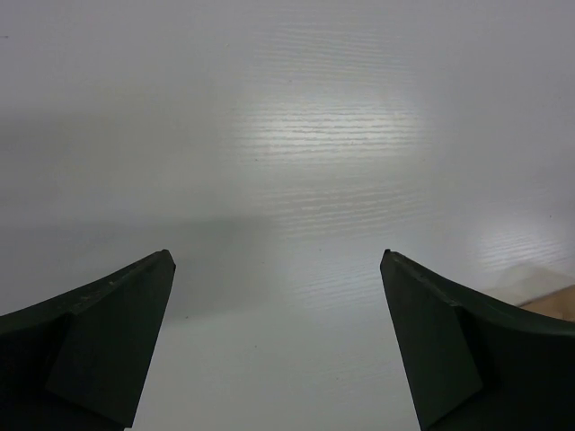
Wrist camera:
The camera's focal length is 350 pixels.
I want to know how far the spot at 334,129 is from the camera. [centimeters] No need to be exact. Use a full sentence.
The z-distance from the camera to the spot at 334,129 is 25cm.

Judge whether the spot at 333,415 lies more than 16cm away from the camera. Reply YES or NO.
YES.

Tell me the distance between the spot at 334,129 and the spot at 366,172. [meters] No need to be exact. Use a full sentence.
The spot at 334,129 and the spot at 366,172 sit about 0.04m from each other.

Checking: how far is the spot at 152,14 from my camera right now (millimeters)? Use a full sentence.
Measured from the camera, the spot at 152,14 is 203mm away.

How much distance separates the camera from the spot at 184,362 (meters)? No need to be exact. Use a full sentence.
The camera sees the spot at 184,362 at a depth of 0.25m.

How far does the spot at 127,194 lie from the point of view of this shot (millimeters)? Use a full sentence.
The z-distance from the camera to the spot at 127,194 is 218mm.

